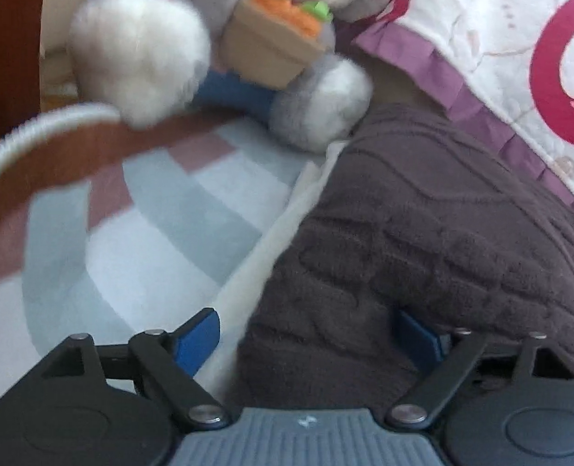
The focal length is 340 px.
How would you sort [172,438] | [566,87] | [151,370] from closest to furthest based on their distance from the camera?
[172,438] → [151,370] → [566,87]

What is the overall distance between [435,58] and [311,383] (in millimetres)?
326

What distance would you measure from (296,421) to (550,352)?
2.94 inches

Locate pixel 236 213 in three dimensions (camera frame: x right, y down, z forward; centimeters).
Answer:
(-4.2, -1.7, 28.6)

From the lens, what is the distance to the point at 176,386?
0.07 metres

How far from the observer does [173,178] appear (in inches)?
11.09

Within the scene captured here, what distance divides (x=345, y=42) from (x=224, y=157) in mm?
178

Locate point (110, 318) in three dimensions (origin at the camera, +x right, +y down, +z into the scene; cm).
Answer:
(-10.6, 5.0, 18.3)

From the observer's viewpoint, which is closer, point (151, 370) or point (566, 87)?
point (151, 370)

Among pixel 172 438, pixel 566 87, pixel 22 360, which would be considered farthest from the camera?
pixel 566 87

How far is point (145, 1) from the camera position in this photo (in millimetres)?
189

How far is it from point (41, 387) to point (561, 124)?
0.48 metres

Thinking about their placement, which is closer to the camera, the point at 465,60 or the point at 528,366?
the point at 528,366

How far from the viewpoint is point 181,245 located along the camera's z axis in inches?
9.56

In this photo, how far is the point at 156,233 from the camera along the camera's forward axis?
0.785 ft

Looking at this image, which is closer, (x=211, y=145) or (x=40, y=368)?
(x=40, y=368)

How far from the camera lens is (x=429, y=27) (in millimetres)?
282

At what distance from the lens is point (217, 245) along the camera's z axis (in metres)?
0.26

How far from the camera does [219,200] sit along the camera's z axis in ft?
0.95

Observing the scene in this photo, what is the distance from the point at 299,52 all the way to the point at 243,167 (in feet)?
0.40

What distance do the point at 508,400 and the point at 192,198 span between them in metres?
0.26

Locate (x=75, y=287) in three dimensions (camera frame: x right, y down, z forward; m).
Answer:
(-0.127, 0.032, 0.179)

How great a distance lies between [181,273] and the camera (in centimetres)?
22.7
